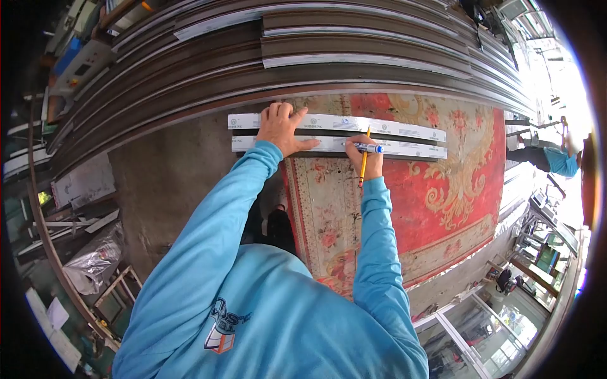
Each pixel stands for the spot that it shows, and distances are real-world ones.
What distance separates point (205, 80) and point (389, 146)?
52.5cm

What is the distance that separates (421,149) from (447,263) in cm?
64.2

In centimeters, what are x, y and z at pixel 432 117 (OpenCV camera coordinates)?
(47.6, -23.2, 55.0)

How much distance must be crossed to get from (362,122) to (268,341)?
1.681 feet

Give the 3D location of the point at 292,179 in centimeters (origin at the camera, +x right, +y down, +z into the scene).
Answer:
(-2.2, -0.6, 55.3)

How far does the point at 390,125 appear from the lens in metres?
0.488

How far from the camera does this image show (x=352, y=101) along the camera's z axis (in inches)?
20.74

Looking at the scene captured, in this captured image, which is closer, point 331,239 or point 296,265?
point 296,265

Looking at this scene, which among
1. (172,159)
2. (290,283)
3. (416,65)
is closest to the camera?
(290,283)

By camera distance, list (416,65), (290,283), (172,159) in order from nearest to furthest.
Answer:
(290,283) → (416,65) → (172,159)

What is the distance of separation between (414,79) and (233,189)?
0.573 m

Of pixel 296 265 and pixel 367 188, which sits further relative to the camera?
pixel 296 265

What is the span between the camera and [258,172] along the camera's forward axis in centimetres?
38.1

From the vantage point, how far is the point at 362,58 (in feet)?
1.284

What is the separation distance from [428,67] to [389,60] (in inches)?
6.10

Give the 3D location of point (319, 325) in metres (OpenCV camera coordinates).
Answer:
(0.030, 0.225, 0.241)

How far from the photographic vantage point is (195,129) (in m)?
1.128

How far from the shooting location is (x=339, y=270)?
0.629m

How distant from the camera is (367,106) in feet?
1.753

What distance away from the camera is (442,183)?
60.3 cm

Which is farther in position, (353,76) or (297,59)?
(353,76)

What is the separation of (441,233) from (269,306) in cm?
76.2

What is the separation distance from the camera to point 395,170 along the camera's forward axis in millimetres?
575
